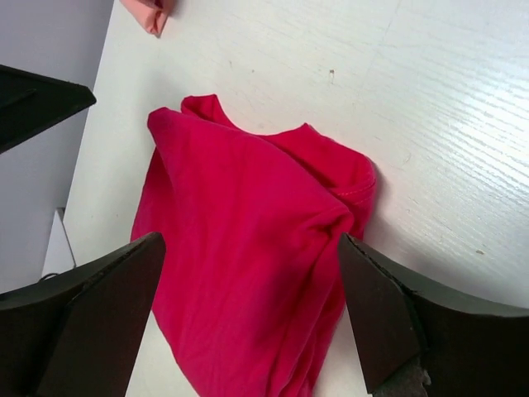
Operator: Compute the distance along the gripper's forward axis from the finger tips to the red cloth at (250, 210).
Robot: 0.063 m.
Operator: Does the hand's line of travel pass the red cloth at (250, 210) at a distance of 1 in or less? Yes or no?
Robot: No.
